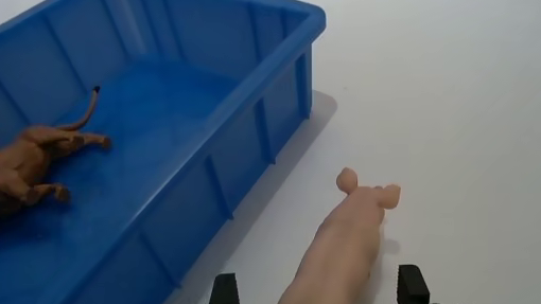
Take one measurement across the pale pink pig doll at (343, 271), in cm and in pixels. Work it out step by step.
Physical size ≈ 3.0 cm
Opposite edges: (302, 257), (368, 280)
Size in the image = √((368 − 302)² + (280 − 257)²) = 70 px
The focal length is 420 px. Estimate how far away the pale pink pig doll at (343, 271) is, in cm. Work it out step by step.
Distance from the camera = focal length × physical size ÷ size in the image = 420 × 3.0 ÷ 70 = 18.0 cm
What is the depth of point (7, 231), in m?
0.24
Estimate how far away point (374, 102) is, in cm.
30.3
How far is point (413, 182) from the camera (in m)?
0.25
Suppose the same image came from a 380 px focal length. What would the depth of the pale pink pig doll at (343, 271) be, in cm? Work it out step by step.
Distance from the camera = focal length × physical size ÷ size in the image = 380 × 3.0 ÷ 70 = 16.3 cm
